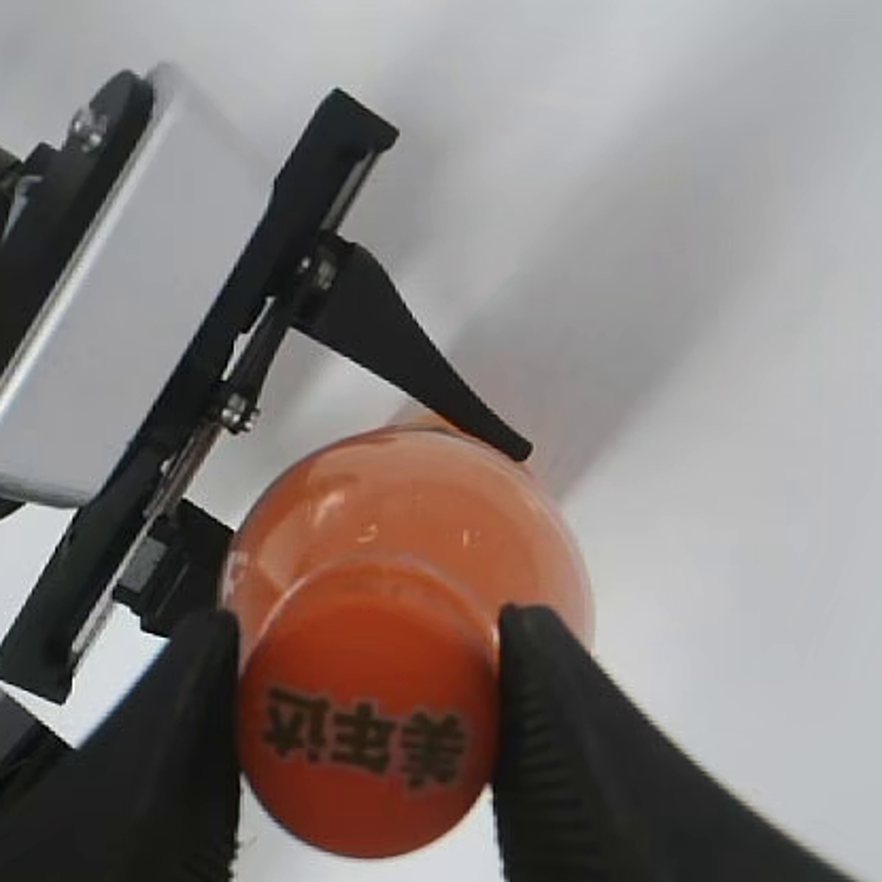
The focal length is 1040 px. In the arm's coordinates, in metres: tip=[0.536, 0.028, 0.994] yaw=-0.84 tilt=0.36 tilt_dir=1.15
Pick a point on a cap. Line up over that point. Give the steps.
Cap: pixel (368, 734)
Going straight down, the gripper lands at: (373, 689)
Error right in the picture ~ 0.002 m
Error up in the picture ~ -0.001 m
Picture right, in the arm's axes = (cos(yaw), sin(yaw)) = (cos(-0.84), sin(-0.84)) = (0.667, -0.745)
Picture up, in the arm's axes = (-sin(yaw), cos(yaw)) = (0.745, 0.667)
Move = error right * picture right + error up * picture up = 0.002 * (0.667, -0.745) + (-0.001) * (0.745, 0.667) = (0.001, -0.002) m
New position = tip + move = (0.536, 0.028) + (0.001, -0.002) = (0.537, 0.026) m
Length of the move = sqrt(0.001**2 + (-0.002)**2) = 0.002 m
Already lined up (within 0.02 m)? 0.002 < 0.02, so yes
